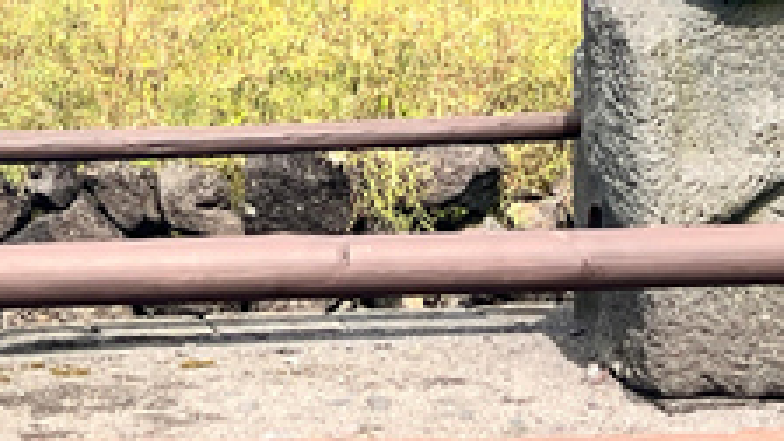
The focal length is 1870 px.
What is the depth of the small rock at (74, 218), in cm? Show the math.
Opposite edges: (11, 239), (125, 236)
True span: about 33.3 cm
Span in pixels = sqrt((125 - 11)^2 + (239 - 236)^2) = 114 px
Depth = focal length * true span / span in pixels = 1870 * 33.3 / 114 = 546.2 cm
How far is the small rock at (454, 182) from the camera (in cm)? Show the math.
Opposite edges: (414, 165), (504, 165)
True span: about 26.2 cm
Span in pixels = 504 - 414 = 90 px
Depth = focal length * true span / span in pixels = 1870 * 26.2 / 90 = 544.4 cm
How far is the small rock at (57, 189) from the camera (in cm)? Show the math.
Opposite edges: (25, 187), (82, 187)
True span: about 16.9 cm
Span in pixels = 82 - 25 = 57 px
Depth = focal length * true span / span in pixels = 1870 * 16.9 / 57 = 554.4 cm
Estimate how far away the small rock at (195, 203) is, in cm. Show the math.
Opposite edges: (163, 218), (242, 218)
True span: about 22.8 cm
Span in pixels = 242 - 163 = 79 px
Depth = focal length * true span / span in pixels = 1870 * 22.8 / 79 = 539.7 cm
